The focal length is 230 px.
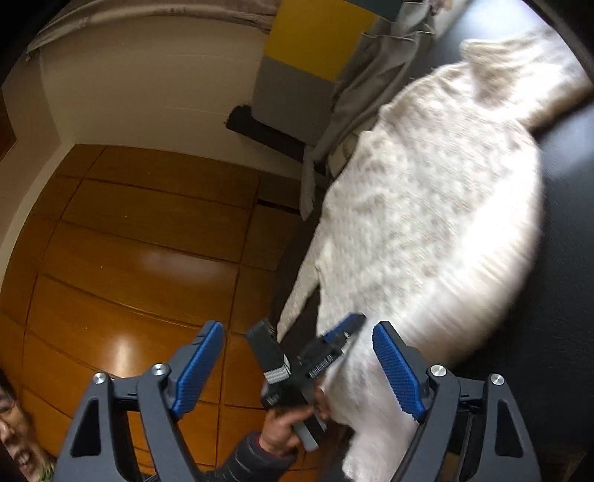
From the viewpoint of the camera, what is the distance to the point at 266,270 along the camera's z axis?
1.246 meters

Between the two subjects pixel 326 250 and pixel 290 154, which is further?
pixel 290 154

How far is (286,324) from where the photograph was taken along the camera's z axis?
0.656m

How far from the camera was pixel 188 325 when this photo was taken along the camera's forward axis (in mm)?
963

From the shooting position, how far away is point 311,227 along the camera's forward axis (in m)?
0.722

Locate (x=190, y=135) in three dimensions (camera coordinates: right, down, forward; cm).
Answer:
(-68.8, -81.5, 122.5)

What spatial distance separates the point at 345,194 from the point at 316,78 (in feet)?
2.317

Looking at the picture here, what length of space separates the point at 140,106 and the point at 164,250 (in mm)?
997

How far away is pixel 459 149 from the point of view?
16.8 centimetres

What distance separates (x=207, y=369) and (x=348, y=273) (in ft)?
1.011

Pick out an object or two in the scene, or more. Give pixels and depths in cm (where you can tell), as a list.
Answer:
- sweater (426, 207): 21.4 cm
- dark bed (557, 259)

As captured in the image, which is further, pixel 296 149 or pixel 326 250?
pixel 296 149

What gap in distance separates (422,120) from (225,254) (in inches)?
43.79

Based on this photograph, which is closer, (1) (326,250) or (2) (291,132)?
(1) (326,250)

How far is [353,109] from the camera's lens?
0.650 m

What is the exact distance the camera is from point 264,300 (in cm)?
117.8

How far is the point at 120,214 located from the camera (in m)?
0.999

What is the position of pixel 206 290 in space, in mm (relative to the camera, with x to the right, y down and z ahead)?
(-442, 153, 1070)
